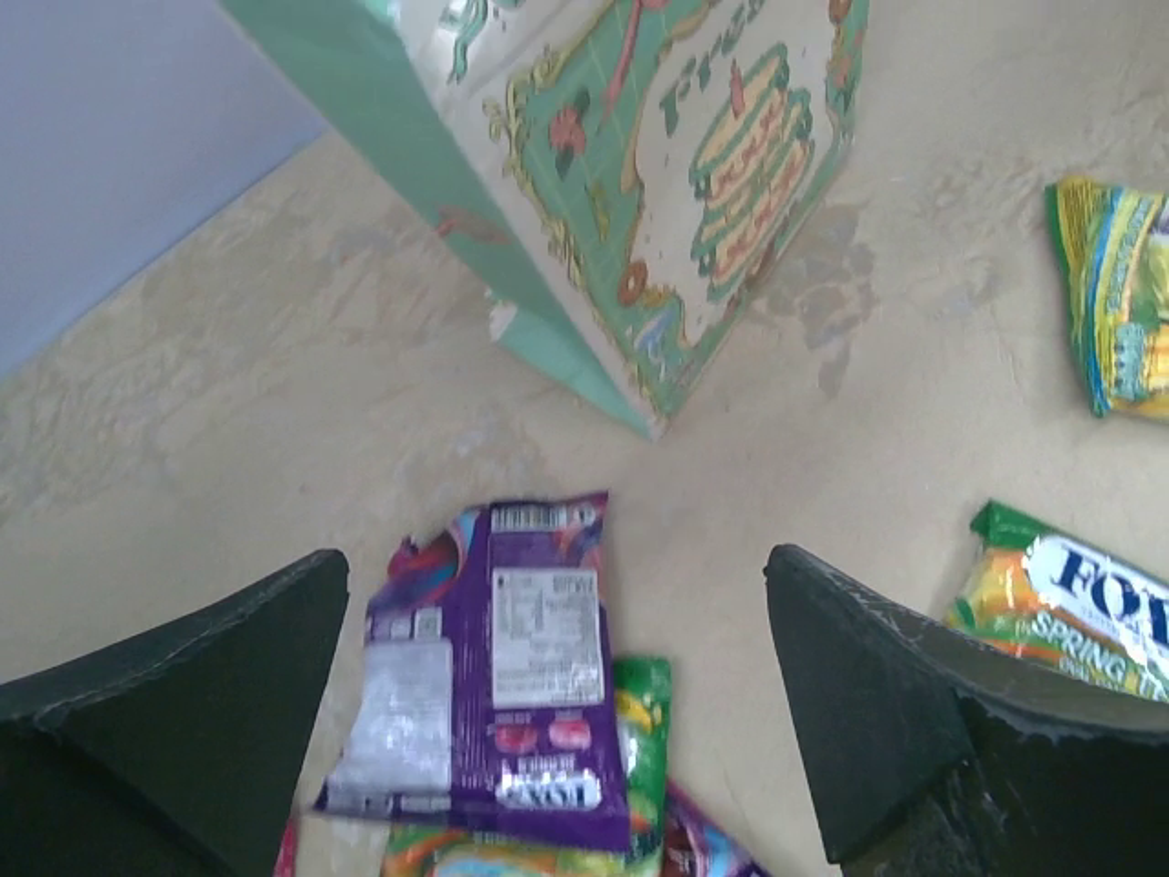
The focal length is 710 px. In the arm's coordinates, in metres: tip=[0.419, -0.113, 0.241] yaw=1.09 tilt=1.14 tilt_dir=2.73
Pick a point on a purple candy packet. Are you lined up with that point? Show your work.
Purple candy packet: at (484, 729)
Spot straight below the gripper: (629, 626)
Error right in the image ~ -0.060 m
Error up in the image ~ -0.046 m
Image right, in the arm's axes = (cos(yaw), sin(yaw)) = (cos(1.09), sin(1.09)) = (0.462, 0.887)
Image up, in the arm's axes = (-sin(yaw), cos(yaw)) = (-0.887, 0.462)
Move = error right * image right + error up * image up = -0.060 * (0.462, 0.887) + (-0.046) * (-0.887, 0.462) = (0.013, -0.074) m
Goal = tip + move = (0.419, -0.113) + (0.013, -0.074) = (0.432, -0.187) m
Length of the move = sqrt(0.013**2 + (-0.074)**2) = 0.075 m
Lined up (within 0.02 m)? 0.075 >= 0.02, so no
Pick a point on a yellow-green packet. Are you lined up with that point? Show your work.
Yellow-green packet: at (1109, 229)
Spot straight below the gripper: (629, 626)
Error right in the image ~ 0.247 m
Error up in the image ~ 0.190 m
Image right, in the arm's axes = (cos(yaw), sin(yaw)) = (cos(1.09), sin(1.09)) = (0.462, 0.887)
Image up, in the arm's axes = (-sin(yaw), cos(yaw)) = (-0.887, 0.462)
Move = error right * image right + error up * image up = 0.247 * (0.462, 0.887) + 0.190 * (-0.887, 0.462) = (-0.054, 0.307) m
Goal = tip + move = (0.419, -0.113) + (-0.054, 0.307) = (0.365, 0.194) m
Length of the move = sqrt((-0.054)**2 + 0.307**2) = 0.312 m
Lined up (within 0.02 m)? 0.312 >= 0.02, so no
